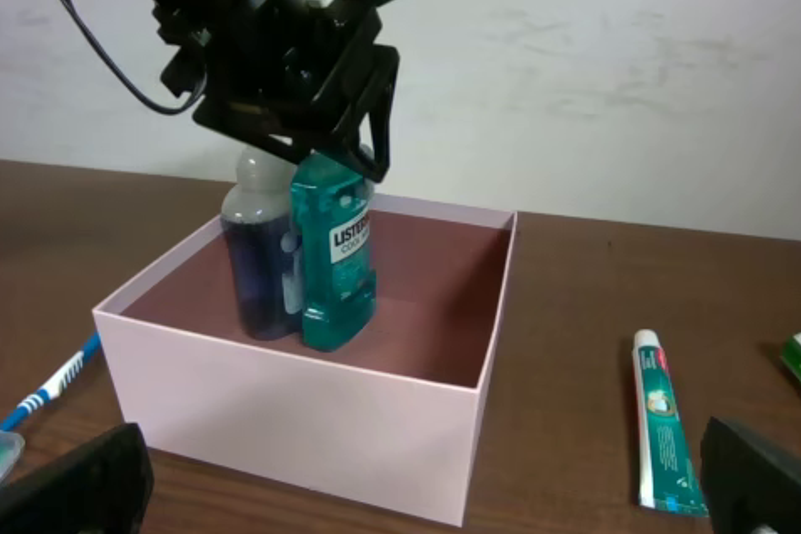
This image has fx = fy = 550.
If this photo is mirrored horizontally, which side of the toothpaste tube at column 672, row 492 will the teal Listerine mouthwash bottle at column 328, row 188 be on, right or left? right
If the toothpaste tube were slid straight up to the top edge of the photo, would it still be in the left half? no
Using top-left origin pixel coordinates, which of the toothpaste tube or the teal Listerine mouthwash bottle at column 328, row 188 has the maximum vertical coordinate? the toothpaste tube
